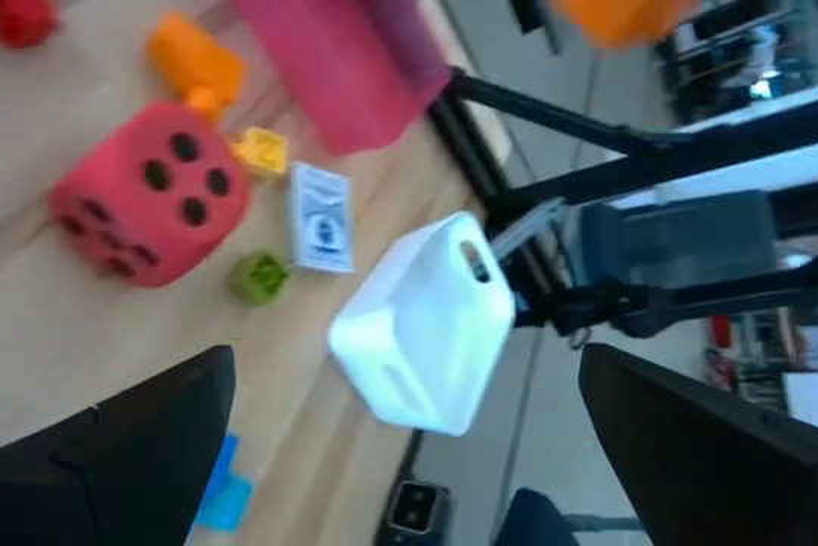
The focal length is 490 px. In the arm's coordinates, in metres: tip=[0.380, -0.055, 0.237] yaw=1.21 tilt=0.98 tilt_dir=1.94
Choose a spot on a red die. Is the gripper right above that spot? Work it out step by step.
Red die: pixel (149, 202)
Where the gripper would land: (54, 385)
Error right in the picture ~ 0.009 m
Error up in the picture ~ 0.090 m
Picture right, in the arm's axes = (cos(yaw), sin(yaw)) = (cos(1.21), sin(1.21)) = (0.353, 0.936)
Picture up, in the arm's axes = (-sin(yaw), cos(yaw)) = (-0.936, 0.353)
Move = error right * picture right + error up * picture up = 0.009 * (0.353, 0.936) + 0.090 * (-0.936, 0.353) = (-0.081, 0.040) m
Goal = tip + move = (0.380, -0.055) + (-0.081, 0.040) = (0.299, -0.015) m
Distance to move = sqrt((-0.081)**2 + 0.040**2) = 0.090 m
Lined up (within 0.02 m)? 0.090 >= 0.02, so no
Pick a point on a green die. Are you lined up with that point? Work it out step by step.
Green die: pixel (261, 273)
Where the gripper would land: (54, 385)
Error right in the picture ~ 0.121 m
Error up in the picture ~ 0.084 m
Picture right, in the arm's axes = (cos(yaw), sin(yaw)) = (cos(1.21), sin(1.21)) = (0.353, 0.936)
Picture up, in the arm's axes = (-sin(yaw), cos(yaw)) = (-0.936, 0.353)
Move = error right * picture right + error up * picture up = 0.121 * (0.353, 0.936) + 0.084 * (-0.936, 0.353) = (-0.036, 0.143) m
Goal = tip + move = (0.380, -0.055) + (-0.036, 0.143) = (0.344, 0.088) m
Distance to move = sqrt((-0.036)**2 + 0.143**2) = 0.147 m
Lined up (within 0.02 m)? 0.147 >= 0.02, so no
